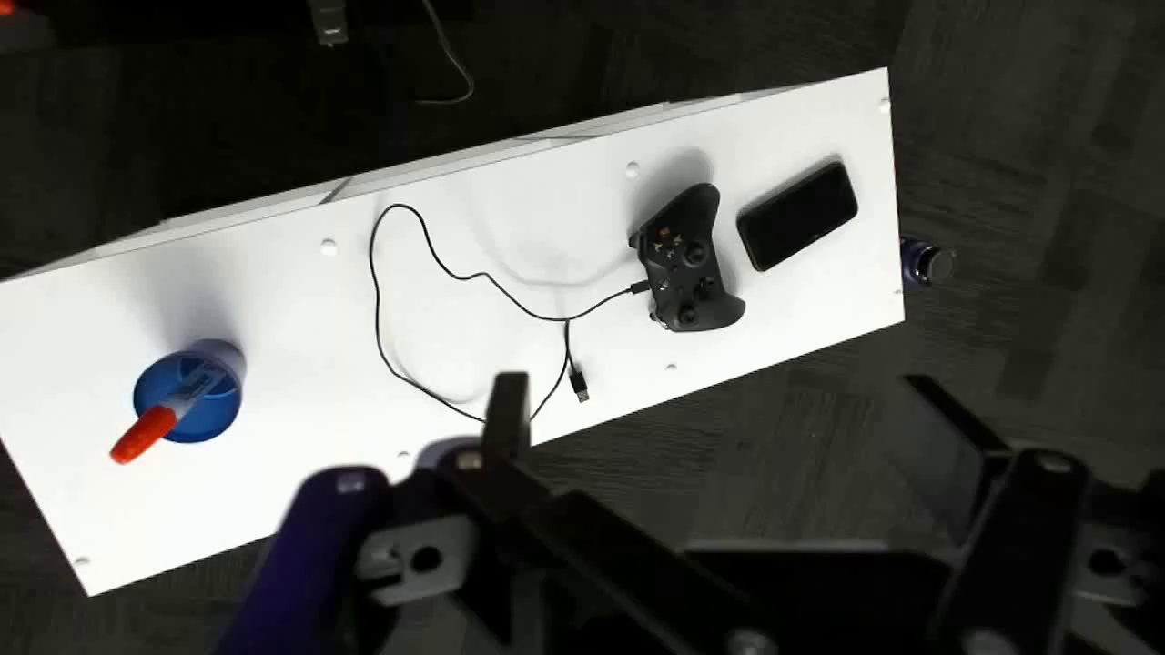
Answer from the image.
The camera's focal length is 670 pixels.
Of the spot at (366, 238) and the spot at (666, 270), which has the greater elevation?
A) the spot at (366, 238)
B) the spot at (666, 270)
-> B)
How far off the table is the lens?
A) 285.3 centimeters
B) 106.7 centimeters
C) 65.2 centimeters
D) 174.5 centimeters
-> C)
